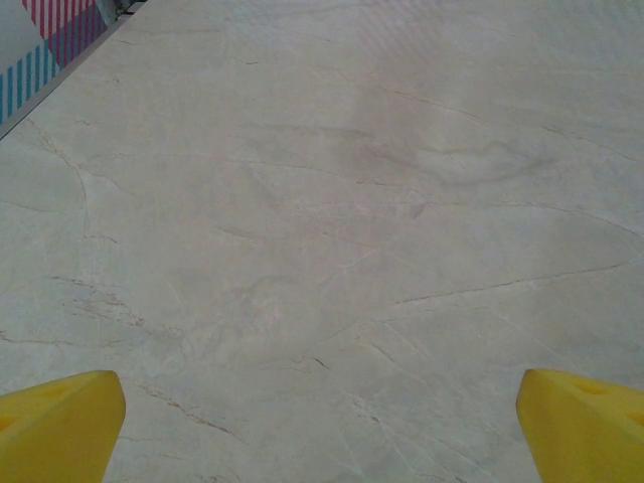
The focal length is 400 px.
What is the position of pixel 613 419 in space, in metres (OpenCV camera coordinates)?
(0.050, 0.030, 0.066)

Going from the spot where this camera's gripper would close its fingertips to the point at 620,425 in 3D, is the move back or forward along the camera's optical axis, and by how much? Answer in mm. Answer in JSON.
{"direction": "back", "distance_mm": 28}

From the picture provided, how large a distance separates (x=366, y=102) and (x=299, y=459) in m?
0.206

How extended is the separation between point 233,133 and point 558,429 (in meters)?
0.214

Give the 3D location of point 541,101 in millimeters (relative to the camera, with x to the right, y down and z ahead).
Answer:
(142, -89, 246)

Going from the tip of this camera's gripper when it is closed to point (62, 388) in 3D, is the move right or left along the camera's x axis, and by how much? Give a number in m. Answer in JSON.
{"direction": "left", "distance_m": 0.052}

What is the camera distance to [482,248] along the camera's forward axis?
0.588ft

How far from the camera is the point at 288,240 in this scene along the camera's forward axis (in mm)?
186

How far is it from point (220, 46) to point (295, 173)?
0.526ft

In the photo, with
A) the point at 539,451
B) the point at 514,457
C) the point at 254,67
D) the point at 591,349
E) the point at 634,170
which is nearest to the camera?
the point at 539,451

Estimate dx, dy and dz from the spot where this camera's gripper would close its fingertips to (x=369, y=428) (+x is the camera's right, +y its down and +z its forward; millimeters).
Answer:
(18, 29, 42)

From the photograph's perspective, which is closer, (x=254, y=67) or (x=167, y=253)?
(x=167, y=253)

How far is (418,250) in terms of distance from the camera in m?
0.180

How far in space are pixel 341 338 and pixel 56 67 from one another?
15.23 inches

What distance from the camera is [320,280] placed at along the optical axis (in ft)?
0.566

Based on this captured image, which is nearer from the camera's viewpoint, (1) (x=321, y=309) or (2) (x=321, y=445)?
(2) (x=321, y=445)

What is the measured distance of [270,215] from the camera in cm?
19.6

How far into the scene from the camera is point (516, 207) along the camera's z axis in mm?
193

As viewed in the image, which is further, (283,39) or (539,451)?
(283,39)

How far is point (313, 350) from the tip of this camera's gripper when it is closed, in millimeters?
61

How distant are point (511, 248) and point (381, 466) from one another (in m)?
0.110

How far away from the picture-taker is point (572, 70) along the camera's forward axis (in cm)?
26.5

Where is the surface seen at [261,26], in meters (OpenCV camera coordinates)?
(-0.045, -0.178, 0.324)

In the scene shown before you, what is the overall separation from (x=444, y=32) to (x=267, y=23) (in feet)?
0.470

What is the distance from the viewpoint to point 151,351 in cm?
15.5

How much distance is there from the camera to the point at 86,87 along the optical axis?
278mm

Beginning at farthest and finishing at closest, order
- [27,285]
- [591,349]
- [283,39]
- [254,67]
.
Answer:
[283,39]
[254,67]
[27,285]
[591,349]
